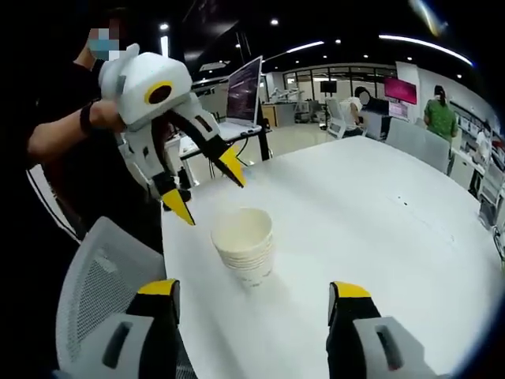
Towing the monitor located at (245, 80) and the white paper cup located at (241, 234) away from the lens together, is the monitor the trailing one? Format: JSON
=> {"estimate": "no"}
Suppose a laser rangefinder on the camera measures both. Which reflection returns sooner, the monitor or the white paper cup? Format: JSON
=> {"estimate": "the white paper cup"}
